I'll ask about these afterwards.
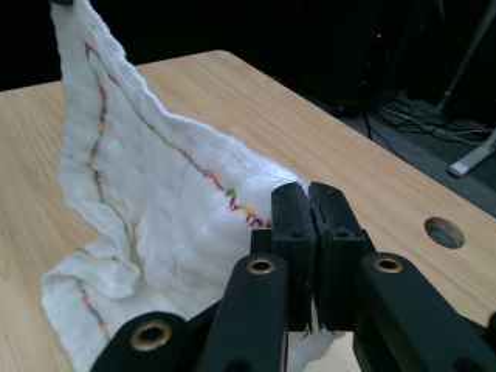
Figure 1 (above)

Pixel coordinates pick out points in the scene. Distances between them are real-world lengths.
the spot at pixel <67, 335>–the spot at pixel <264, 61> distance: 158 cm
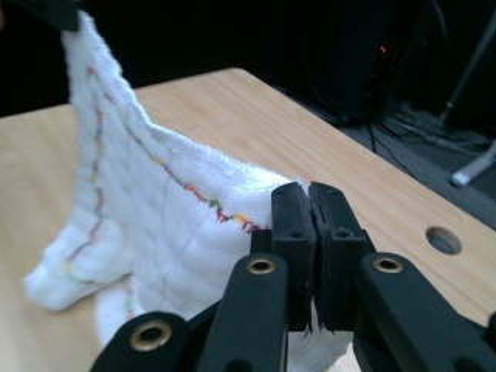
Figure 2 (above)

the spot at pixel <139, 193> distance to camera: 21 cm
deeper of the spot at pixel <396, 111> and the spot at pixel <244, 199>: The spot at pixel <396, 111>
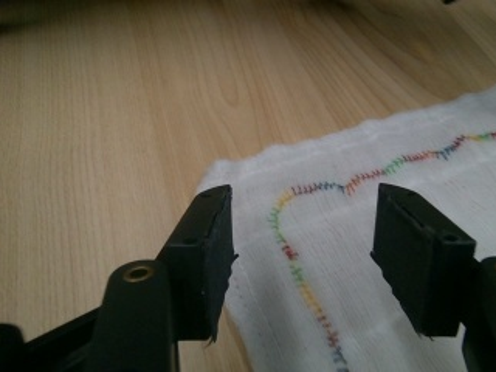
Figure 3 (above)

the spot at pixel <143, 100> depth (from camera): 19 cm
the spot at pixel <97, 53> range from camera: 20 cm
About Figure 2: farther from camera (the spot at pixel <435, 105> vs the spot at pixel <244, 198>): The spot at pixel <435, 105>
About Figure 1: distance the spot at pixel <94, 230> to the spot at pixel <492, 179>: 180 cm
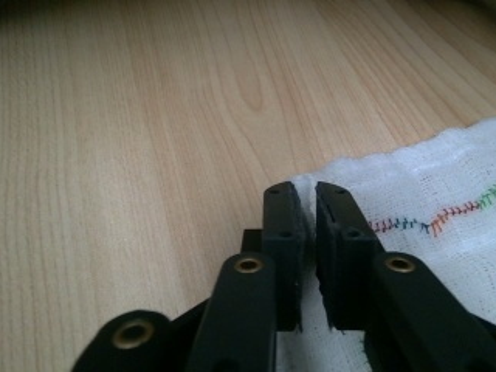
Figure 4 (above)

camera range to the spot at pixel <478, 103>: 14 cm
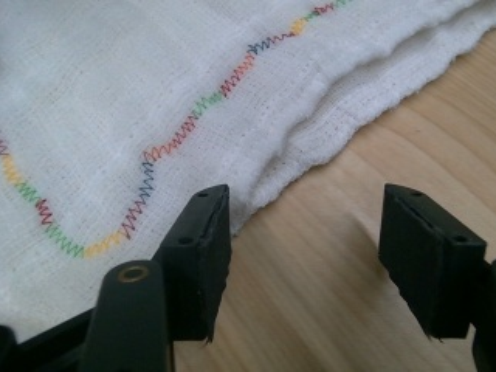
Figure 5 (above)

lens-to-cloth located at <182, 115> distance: 12 cm
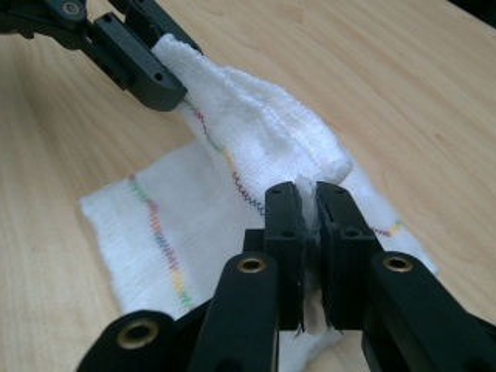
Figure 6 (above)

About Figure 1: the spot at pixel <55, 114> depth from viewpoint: 48 cm
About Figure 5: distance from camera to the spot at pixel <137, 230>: 10 cm
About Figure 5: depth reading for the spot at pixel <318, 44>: 13 cm
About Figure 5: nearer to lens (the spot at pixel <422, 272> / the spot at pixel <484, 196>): The spot at pixel <422, 272>
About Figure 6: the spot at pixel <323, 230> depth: 9 cm
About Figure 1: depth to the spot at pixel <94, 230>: 35 cm
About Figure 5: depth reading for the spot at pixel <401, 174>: 12 cm
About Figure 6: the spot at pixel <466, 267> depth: 18 cm
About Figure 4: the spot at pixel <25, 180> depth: 12 cm
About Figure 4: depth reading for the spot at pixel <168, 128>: 13 cm
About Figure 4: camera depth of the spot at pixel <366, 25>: 16 cm
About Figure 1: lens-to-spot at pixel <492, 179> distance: 154 cm
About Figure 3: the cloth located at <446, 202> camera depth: 15 cm
